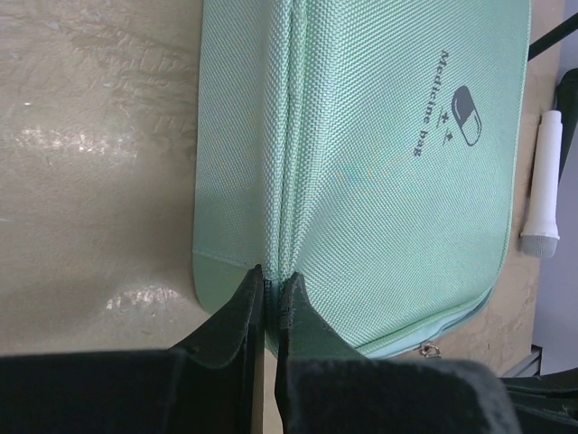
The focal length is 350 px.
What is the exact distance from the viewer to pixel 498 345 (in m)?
0.534

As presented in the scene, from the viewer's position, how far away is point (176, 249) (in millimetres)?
198

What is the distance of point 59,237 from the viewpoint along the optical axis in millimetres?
161

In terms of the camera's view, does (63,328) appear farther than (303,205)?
Yes

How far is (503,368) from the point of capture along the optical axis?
55.7 cm

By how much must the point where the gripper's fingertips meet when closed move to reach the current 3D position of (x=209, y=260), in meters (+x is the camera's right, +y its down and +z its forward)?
(-0.035, -0.003, 0.032)

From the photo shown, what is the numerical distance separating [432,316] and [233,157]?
0.155 meters

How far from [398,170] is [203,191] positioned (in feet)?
0.317

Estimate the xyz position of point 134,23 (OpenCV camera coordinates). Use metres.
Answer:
(-0.080, -0.098, 0.174)

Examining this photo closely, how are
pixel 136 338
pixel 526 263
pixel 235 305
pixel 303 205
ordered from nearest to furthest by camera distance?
pixel 235 305, pixel 303 205, pixel 136 338, pixel 526 263

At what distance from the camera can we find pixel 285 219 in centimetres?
13.3

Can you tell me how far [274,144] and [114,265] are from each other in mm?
110

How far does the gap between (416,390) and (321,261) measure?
0.390 feet

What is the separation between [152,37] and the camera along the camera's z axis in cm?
18.0

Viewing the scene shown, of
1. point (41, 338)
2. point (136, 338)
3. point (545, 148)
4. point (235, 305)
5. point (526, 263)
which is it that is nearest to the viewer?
point (235, 305)

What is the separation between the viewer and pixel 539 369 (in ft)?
2.181

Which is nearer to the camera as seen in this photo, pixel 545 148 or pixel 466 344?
pixel 466 344

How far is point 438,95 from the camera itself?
0.182m

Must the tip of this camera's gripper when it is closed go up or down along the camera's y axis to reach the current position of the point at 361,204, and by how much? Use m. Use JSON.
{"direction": "up", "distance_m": 0.031}

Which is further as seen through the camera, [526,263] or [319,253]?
[526,263]

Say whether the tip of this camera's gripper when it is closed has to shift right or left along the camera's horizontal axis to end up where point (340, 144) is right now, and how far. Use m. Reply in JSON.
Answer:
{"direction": "right", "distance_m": 0.027}

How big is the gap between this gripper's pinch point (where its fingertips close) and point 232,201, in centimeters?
3.9

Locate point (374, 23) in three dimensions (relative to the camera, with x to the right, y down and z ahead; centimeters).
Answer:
(3.3, -8.1, 14.5)

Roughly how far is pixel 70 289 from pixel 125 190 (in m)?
0.054

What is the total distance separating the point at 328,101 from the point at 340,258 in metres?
0.066

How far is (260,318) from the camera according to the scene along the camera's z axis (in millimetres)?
93

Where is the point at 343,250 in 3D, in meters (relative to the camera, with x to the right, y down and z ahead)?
(0.022, 0.013, 0.157)
